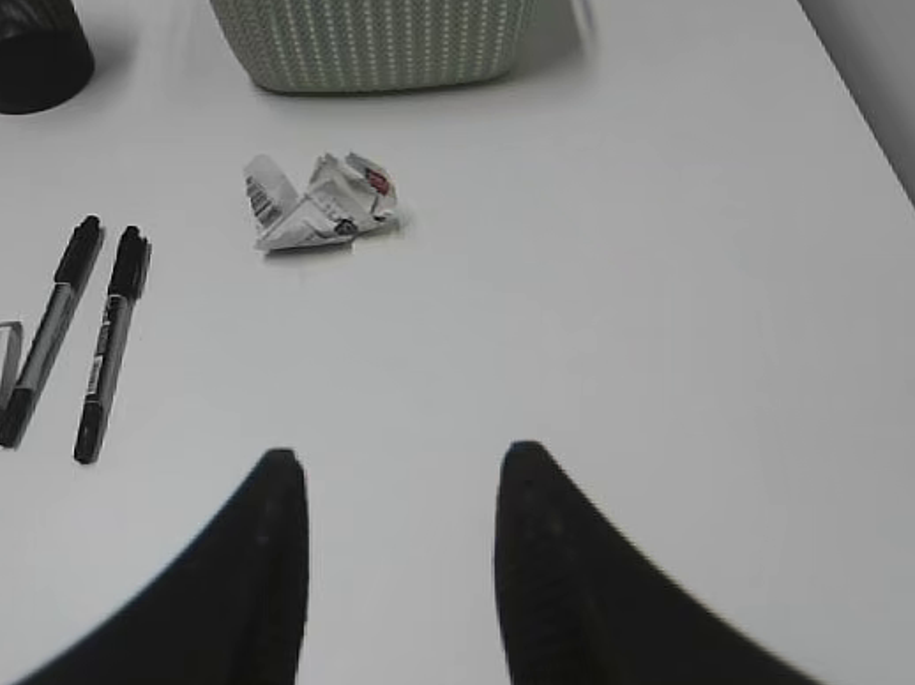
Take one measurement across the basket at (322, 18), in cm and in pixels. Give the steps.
True size ≈ 17.5 cm
Edges: (218, 18), (530, 18)
Apparent size = 530 - 218 = 312 px
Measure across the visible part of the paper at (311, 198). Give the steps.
True size ≈ 7.3 cm
Edges: (253, 205), (394, 190)
Apparent size = sqrt((394 - 253)^2 + (205 - 190)^2) = 142 px
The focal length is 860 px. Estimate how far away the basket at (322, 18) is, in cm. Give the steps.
Depth = focal length * true size / apparent size = 860 * 17.5 / 312 = 48.2 cm
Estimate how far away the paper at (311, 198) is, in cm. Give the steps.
Depth = focal length * true size / apparent size = 860 * 7.3 / 142 = 44.2 cm
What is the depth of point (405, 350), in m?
0.403
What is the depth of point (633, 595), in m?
0.082
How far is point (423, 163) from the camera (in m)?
0.481
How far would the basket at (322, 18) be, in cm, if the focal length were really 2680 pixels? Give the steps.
Depth = focal length * true size / apparent size = 2680 * 17.5 / 312 = 150.3 cm
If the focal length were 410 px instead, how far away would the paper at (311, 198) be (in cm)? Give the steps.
Depth = focal length * true size / apparent size = 410 * 7.3 / 142 = 21.1 cm
